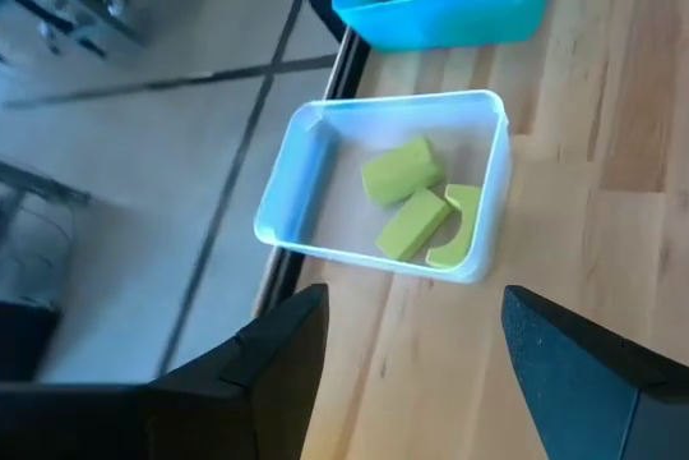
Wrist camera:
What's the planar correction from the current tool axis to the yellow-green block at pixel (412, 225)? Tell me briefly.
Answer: Move 10 mm to the right and 48 mm down.
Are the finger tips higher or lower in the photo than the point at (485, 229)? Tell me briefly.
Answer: The finger tips are lower in the photo.
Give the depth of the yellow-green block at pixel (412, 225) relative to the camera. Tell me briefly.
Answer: It's roughly 322 mm from the lens.
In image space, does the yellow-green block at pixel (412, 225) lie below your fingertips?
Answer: Nope.
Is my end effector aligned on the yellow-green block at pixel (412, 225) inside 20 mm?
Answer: nope
